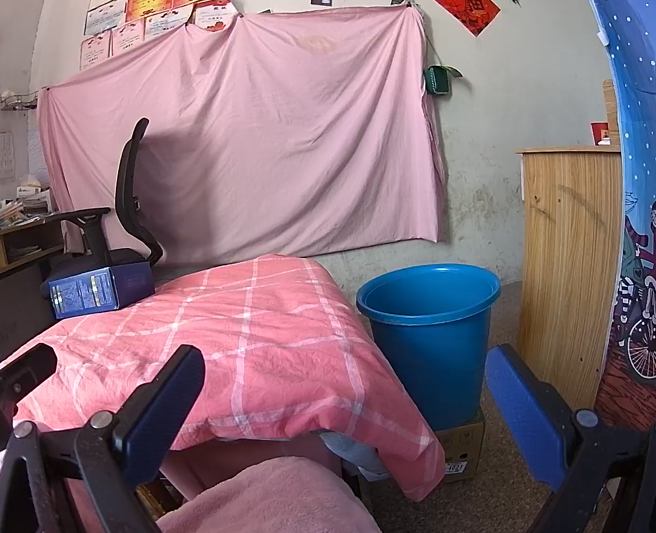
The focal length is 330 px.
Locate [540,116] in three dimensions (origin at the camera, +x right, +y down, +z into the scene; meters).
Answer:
(1.163, -0.818, 1.384)

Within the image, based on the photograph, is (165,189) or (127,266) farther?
(165,189)

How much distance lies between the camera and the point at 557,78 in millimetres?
1331

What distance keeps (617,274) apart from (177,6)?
184.1cm

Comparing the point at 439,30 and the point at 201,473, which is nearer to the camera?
the point at 201,473

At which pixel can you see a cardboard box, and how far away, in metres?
(464,443), 0.547 metres

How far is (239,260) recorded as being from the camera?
54.36 inches

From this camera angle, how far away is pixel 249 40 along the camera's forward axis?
1143 mm

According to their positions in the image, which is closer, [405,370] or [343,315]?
[343,315]

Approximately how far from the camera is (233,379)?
0.883 ft

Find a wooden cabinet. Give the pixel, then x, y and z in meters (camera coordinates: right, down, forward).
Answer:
(568, 262), at (0.577, -0.004, 0.633)

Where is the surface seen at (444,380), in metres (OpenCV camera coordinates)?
(0.191, 0.192, 0.499)

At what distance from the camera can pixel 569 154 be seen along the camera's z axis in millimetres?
563

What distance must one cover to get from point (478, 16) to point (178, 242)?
1884 millimetres

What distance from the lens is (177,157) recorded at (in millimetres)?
1235

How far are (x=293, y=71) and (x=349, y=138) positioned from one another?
0.385 m

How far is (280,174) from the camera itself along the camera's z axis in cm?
130.8

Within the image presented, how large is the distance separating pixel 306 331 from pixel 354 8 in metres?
1.463

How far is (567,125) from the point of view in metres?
1.409

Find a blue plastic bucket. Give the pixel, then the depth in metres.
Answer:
[429,336], 0.465 metres
